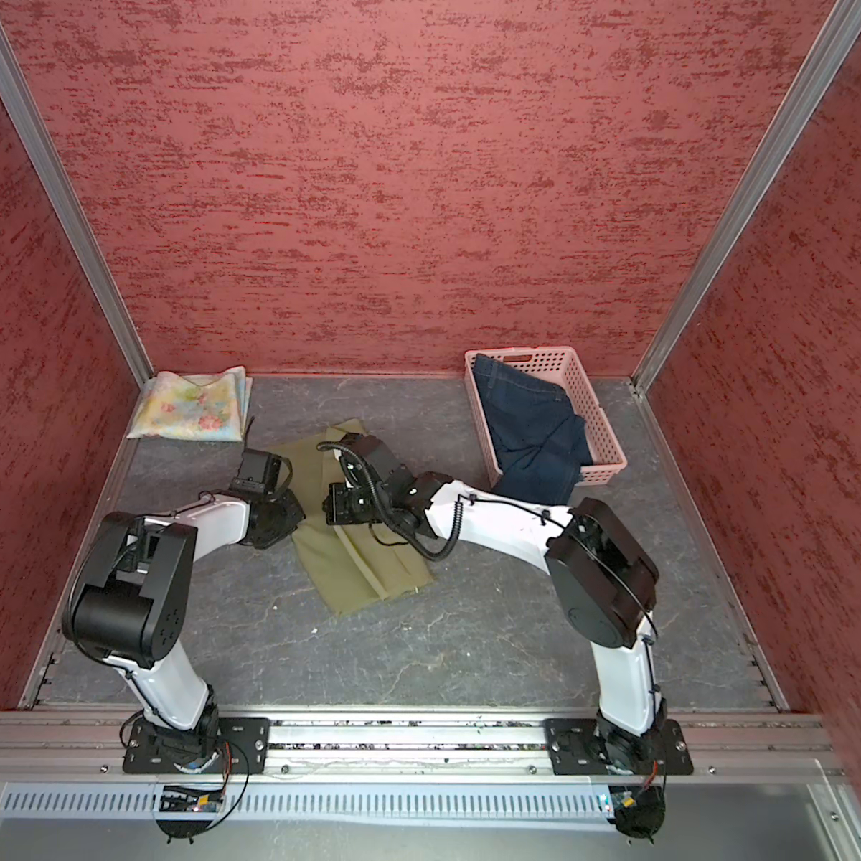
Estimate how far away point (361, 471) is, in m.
0.70
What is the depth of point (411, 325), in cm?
115.4
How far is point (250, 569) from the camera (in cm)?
93.2
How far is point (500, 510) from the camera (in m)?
0.61
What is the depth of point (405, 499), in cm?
69.8
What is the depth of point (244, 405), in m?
1.17
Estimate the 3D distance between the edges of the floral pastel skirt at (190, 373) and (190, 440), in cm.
19.4
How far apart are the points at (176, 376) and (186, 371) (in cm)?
10.6
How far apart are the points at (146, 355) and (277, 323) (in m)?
0.34
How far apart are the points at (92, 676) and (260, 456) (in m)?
0.44
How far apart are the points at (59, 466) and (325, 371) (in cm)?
60.1
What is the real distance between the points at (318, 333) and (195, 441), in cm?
35.9
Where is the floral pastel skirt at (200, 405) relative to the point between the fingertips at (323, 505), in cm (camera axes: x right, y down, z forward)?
-29.5, -18.5, 24.3
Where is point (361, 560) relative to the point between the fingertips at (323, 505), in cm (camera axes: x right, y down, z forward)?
6.7, 8.3, -4.6
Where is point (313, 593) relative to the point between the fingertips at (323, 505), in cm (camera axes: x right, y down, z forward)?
-1.8, 15.3, -0.3
